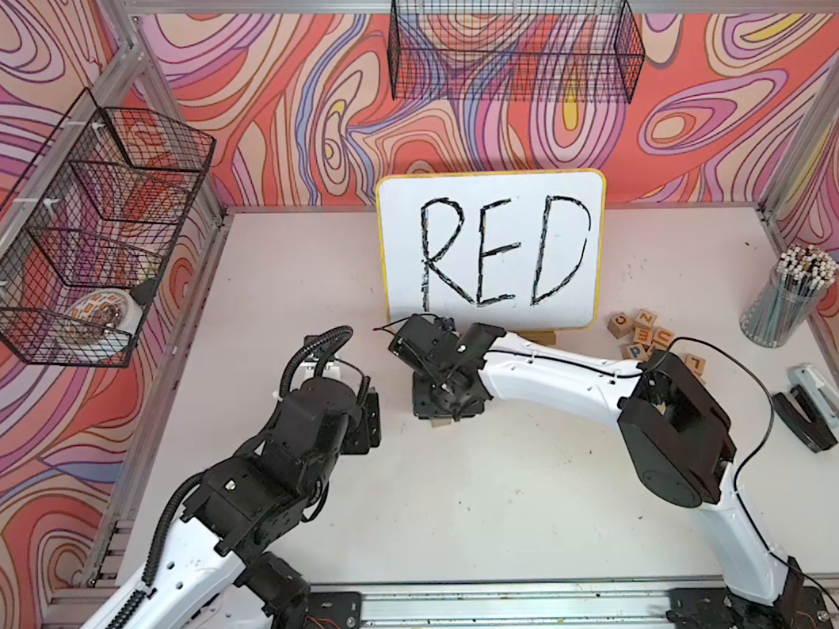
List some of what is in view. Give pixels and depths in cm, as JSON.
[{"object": "cup of pencils", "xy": [800, 274], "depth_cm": 88.9}, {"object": "tape roll in basket", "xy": [120, 310], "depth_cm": 72.7}]
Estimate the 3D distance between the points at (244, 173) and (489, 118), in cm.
51.3
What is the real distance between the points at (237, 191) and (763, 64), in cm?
104.8
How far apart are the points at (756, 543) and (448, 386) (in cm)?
36.3
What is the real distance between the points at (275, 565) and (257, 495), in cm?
22.1
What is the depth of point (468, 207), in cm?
88.2
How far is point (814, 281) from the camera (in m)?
0.88
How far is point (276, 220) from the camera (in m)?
1.25
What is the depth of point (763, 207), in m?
1.25
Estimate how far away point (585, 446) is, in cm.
90.6
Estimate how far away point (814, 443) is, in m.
0.88
